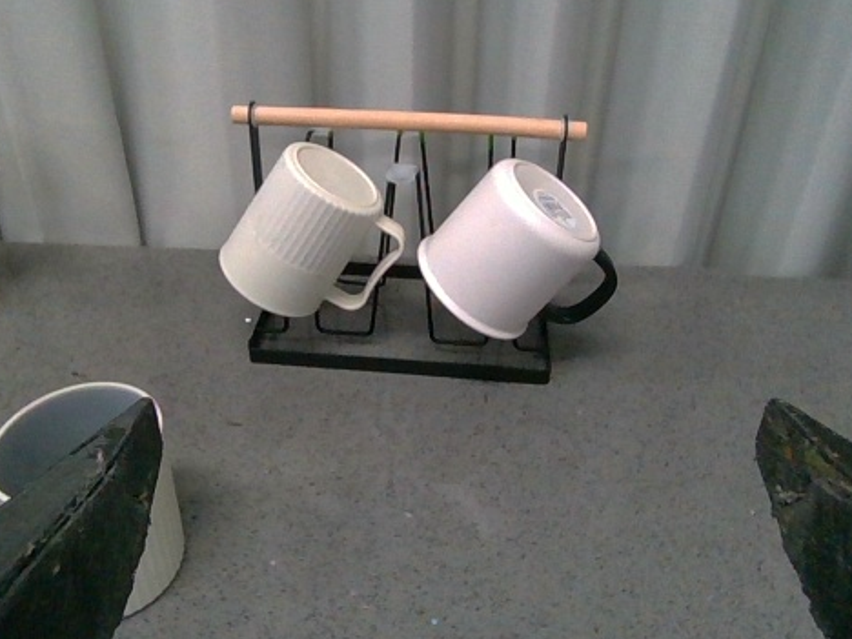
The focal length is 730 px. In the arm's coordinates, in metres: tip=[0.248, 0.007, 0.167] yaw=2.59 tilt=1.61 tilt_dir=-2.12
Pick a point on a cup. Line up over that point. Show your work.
Cup: at (55, 436)
Going straight down, the gripper lands: below the picture
Error right in the picture: about -0.188 m
Error up in the picture: about 0.213 m
Picture right, in the arm's axes = (cos(yaw), sin(yaw)) = (cos(2.59), sin(2.59)) = (-0.852, 0.524)
Picture up, in the arm's axes = (-sin(yaw), cos(yaw)) = (-0.524, -0.852)
Move = error right * picture right + error up * picture up = -0.188 * (-0.852, 0.524) + 0.213 * (-0.524, -0.852) = (0.049, -0.280) m
Goal = tip + move = (0.248, 0.007) + (0.049, -0.280) = (0.297, -0.273) m
Length of the move = sqrt(0.049^2 + (-0.280)^2) = 0.284 m
Lined up before moving (within 0.02 m)? 0.284 >= 0.02, so no
